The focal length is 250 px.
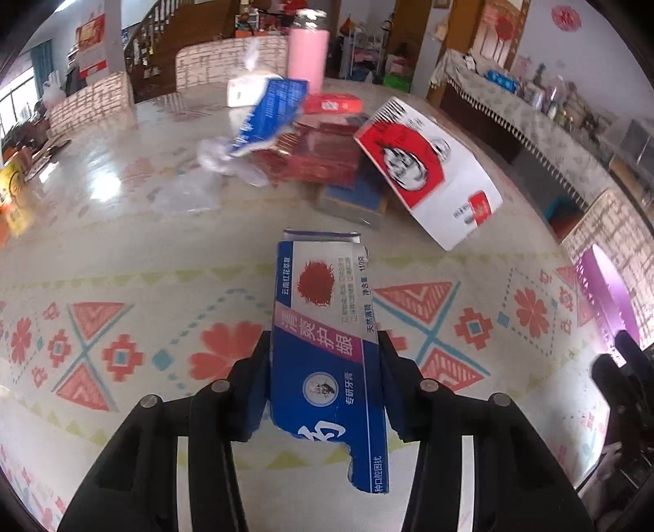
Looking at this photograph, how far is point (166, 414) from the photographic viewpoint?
0.194 ft

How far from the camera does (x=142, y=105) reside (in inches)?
15.94

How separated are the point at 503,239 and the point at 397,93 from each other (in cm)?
51.3

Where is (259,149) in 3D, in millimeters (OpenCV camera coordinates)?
(-61, -114, 208)

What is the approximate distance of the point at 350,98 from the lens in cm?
34.7

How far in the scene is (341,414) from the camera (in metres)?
0.082

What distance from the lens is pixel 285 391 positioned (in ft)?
0.284

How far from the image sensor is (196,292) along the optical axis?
6.08 inches

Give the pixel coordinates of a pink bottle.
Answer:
(309,53)

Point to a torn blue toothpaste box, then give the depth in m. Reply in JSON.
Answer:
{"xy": [324, 327], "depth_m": 0.105}

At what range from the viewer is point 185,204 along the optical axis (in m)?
0.193

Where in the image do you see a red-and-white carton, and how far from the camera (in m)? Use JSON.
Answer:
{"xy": [425, 163], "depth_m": 0.163}

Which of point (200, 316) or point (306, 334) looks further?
point (200, 316)

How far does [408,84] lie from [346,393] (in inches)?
131.86

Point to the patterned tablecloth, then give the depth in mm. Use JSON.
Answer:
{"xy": [122, 254], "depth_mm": 163}

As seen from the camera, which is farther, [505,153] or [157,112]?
[505,153]

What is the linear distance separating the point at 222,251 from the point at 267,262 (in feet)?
0.120

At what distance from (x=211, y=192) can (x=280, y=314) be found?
6.14 inches

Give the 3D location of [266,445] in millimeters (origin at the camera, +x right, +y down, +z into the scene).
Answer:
(-31, 92, 108)

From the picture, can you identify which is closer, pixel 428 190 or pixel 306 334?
pixel 306 334

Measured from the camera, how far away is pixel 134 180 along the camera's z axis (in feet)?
0.723
